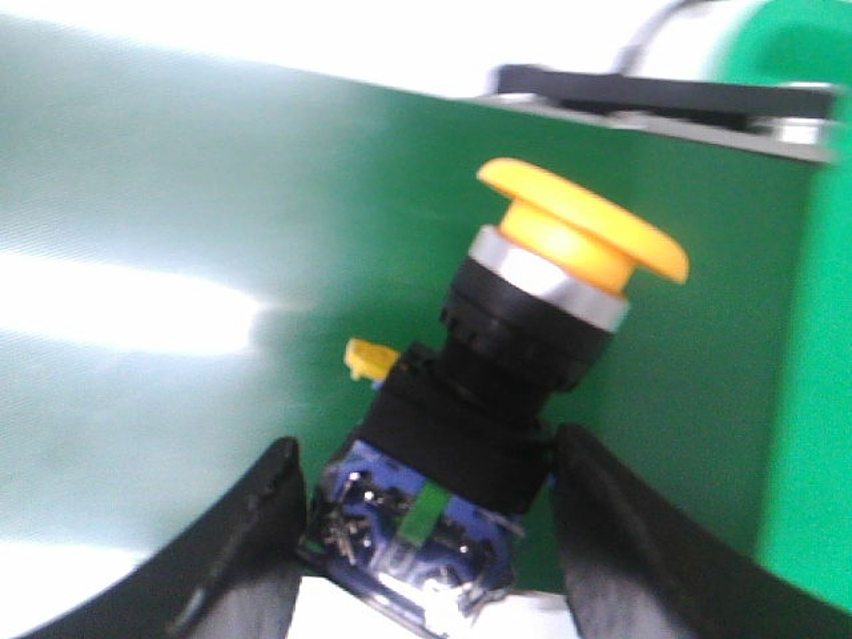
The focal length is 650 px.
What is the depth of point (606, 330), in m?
0.108
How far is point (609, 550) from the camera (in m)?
0.087
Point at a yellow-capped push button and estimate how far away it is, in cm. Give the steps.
Position in the image: (563, 222)
Edges: (562, 266), (597, 196)
Span in the image = sqrt((597 - 562)^2 + (266 - 196)^2) = 78 px
Actual span: about 1.2 cm
Distance = focal length * actual span / span in the image = 650 * 1.2 / 78 = 10.0 cm
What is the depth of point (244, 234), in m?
0.193
